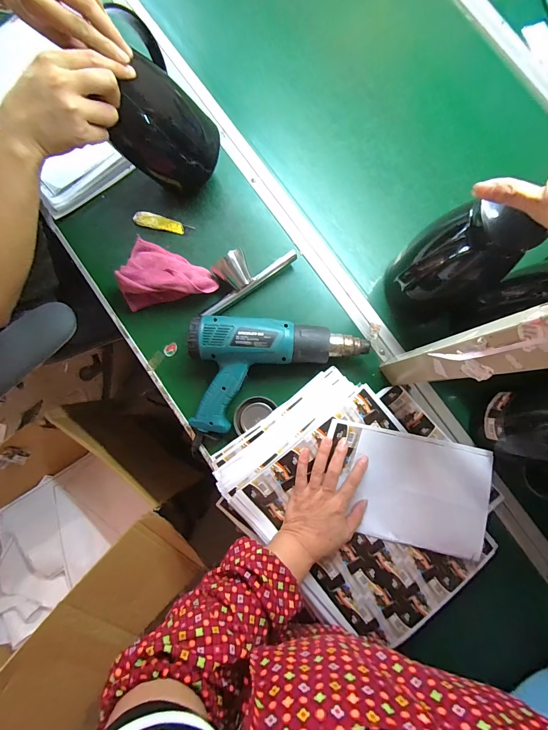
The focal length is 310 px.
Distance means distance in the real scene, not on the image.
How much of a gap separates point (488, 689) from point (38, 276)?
802 millimetres

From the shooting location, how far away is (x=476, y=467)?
0.476 meters

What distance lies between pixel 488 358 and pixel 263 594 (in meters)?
0.343

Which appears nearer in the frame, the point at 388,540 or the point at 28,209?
the point at 28,209

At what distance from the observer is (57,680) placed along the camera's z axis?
2.020 feet

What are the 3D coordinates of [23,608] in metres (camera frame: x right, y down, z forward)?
(-0.715, 0.696, 0.894)

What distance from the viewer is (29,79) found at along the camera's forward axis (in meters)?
0.320

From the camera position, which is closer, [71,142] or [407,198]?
[71,142]

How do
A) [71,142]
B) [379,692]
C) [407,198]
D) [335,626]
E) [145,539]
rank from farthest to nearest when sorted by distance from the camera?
[145,539] > [407,198] > [335,626] > [71,142] > [379,692]

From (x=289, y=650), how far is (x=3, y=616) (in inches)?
43.74

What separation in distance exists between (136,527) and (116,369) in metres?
0.695

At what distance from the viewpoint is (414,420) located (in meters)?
0.520

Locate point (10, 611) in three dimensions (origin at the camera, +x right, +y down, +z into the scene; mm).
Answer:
(-768, 719, 914)

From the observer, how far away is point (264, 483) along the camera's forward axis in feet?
1.555

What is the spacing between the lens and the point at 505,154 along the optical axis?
561 millimetres

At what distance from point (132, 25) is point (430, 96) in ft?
1.693

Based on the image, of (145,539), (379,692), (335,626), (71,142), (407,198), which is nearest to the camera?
(379,692)

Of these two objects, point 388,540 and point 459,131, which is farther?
point 459,131

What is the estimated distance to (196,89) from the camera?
0.584m

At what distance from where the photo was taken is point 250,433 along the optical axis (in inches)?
19.40

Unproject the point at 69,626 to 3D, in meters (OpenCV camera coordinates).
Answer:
(-0.411, 0.527, 0.631)

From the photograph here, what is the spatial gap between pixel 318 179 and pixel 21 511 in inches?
46.49

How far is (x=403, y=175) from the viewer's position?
1.893 feet
